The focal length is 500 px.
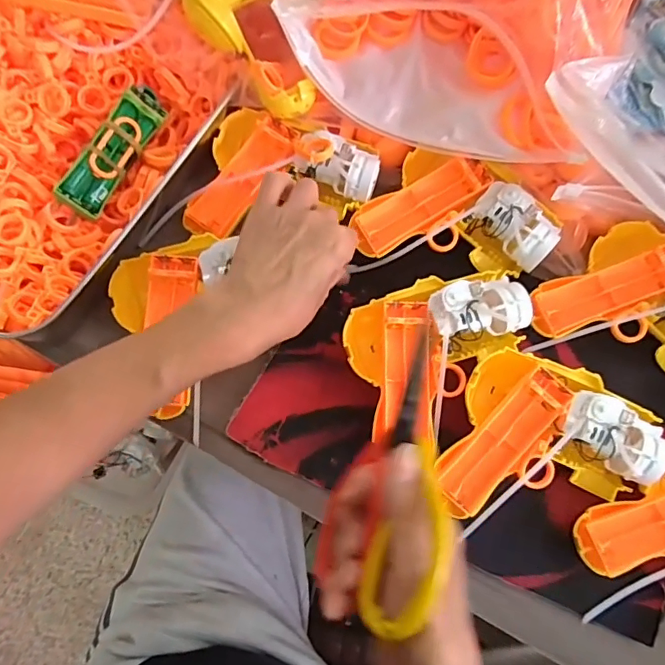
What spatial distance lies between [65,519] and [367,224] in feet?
3.045

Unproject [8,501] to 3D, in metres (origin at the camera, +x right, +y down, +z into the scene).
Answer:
(-0.176, 0.092, 0.268)

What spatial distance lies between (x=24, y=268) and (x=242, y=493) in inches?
11.10

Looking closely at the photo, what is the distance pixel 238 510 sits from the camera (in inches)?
19.27

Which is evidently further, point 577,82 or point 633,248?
point 633,248

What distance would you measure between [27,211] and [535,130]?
0.383 m

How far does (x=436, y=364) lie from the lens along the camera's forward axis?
356 millimetres

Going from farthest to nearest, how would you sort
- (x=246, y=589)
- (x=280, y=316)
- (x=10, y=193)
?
(x=246, y=589)
(x=10, y=193)
(x=280, y=316)

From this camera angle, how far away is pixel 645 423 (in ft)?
1.100

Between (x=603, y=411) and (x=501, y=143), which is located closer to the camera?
(x=603, y=411)

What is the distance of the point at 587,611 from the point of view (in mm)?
325

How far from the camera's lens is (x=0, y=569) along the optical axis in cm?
94.2

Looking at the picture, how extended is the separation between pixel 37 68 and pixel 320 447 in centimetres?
35.8

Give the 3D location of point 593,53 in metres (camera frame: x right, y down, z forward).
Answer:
(0.179, -0.190, 0.350)

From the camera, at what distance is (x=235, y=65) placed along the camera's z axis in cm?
41.6

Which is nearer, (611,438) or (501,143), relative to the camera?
(611,438)

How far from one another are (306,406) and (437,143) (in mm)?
233

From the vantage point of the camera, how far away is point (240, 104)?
428 mm

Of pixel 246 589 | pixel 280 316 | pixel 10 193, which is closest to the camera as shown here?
pixel 280 316

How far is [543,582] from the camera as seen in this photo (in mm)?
331

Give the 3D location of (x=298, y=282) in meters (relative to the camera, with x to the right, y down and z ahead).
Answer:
(-0.021, -0.031, 0.315)

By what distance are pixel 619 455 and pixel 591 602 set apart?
102mm

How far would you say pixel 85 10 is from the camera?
1.343 ft
